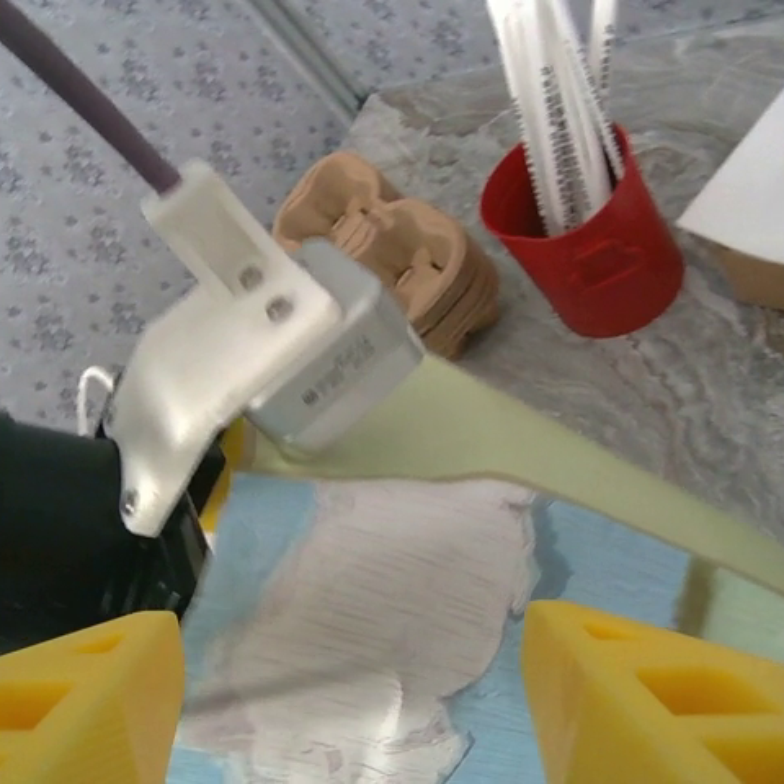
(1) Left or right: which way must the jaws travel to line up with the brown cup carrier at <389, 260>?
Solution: The brown cup carrier at <389, 260>? right.
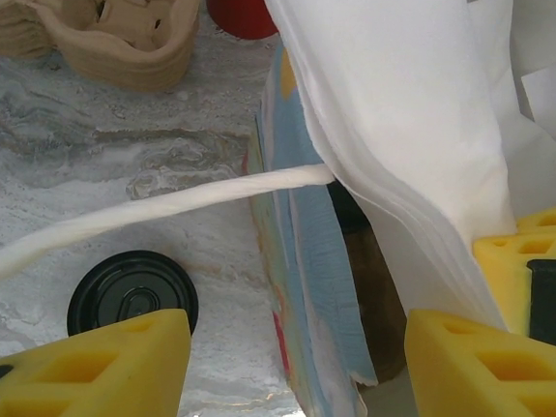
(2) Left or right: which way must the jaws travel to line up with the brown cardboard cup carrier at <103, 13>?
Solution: The brown cardboard cup carrier at <103, 13>? left.
